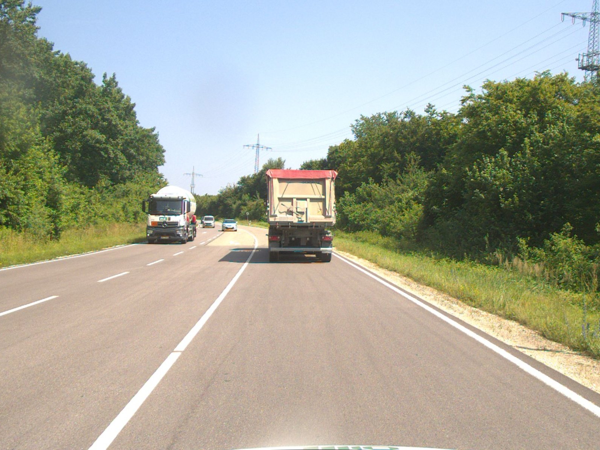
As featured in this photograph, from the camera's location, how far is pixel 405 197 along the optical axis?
44.7 m

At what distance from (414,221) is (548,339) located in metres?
29.4

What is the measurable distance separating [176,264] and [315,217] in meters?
5.15

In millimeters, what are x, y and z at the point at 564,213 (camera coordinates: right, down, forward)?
(10964, -460, 24798)

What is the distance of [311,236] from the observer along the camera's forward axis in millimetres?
22933

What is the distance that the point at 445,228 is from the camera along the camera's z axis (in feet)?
97.9

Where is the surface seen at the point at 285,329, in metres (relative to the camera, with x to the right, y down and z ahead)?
(-0.21, 1.44, 8.81)

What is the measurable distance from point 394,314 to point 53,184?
30.8 meters

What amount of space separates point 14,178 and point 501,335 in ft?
87.9

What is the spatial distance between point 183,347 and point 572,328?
5.05 meters

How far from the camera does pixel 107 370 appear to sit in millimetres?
6243

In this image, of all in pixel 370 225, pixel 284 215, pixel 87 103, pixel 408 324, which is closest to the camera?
pixel 408 324

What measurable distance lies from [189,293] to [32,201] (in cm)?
2305

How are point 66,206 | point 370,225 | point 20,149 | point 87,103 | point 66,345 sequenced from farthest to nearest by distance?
1. point 87,103
2. point 370,225
3. point 66,206
4. point 20,149
5. point 66,345

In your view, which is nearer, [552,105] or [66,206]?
[552,105]

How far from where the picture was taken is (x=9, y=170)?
31.0 m

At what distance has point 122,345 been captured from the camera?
750cm

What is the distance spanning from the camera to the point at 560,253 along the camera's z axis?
18.6 meters

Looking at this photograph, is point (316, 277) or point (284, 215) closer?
point (316, 277)

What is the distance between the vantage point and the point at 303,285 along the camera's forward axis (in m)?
14.6

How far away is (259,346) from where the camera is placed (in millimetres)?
7541

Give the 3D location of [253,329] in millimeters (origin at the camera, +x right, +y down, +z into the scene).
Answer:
(-663, 1427, 8749)

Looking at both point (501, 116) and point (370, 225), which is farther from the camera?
point (370, 225)
